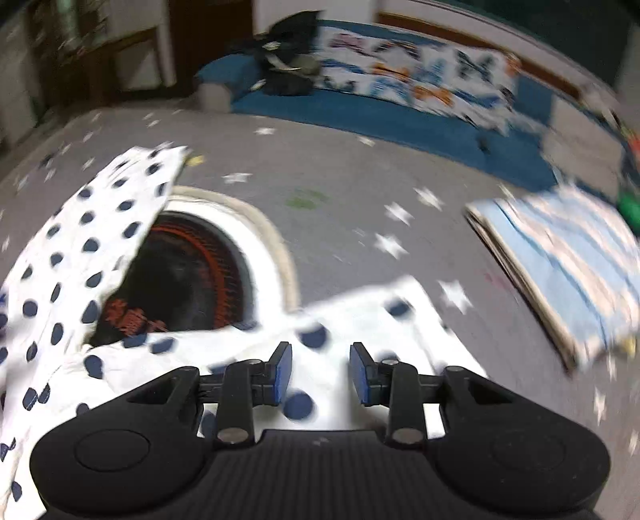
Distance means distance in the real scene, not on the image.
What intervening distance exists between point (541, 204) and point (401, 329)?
275 mm

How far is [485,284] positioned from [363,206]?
138mm

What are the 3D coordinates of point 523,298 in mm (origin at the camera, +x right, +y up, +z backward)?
(189, -19, -230)

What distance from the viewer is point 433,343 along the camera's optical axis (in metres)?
0.170

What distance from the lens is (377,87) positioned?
4.197 feet

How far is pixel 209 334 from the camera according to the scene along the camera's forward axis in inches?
6.62

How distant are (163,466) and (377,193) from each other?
0.299 meters

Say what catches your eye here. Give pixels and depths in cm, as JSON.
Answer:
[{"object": "blue-striped folded cloth", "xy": [572, 260], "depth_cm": 20.7}]

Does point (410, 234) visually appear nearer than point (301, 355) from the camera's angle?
No

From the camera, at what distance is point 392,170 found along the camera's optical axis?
0.328 meters

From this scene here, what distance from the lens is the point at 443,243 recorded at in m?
0.262

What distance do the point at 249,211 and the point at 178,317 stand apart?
0.401 feet

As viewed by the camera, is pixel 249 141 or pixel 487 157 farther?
pixel 487 157

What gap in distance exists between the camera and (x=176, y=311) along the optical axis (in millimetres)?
212

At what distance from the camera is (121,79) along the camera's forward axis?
6.829ft

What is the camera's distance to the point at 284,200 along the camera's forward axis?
28.6 centimetres

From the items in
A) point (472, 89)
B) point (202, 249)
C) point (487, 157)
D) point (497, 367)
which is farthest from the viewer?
point (472, 89)

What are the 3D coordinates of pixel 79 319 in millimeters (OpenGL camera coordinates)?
(-203, -36, -190)
